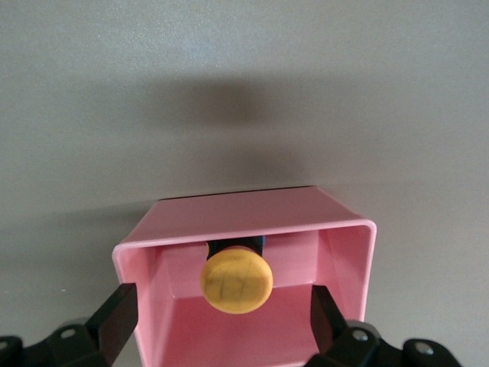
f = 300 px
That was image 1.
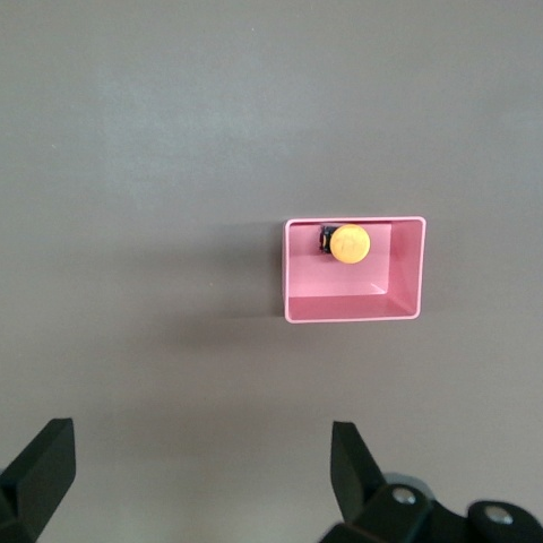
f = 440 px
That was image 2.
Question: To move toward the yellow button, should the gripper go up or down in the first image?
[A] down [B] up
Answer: [B] up

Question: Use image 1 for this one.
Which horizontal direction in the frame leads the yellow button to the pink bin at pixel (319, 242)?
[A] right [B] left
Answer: [A] right

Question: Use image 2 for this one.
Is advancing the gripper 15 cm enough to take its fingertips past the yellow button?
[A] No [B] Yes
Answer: [A] No

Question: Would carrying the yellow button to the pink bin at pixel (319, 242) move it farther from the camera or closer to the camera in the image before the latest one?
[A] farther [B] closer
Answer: [A] farther

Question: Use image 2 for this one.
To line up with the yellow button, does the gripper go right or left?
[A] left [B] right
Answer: [B] right

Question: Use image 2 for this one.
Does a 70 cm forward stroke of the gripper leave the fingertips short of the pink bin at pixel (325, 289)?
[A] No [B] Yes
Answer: [A] No

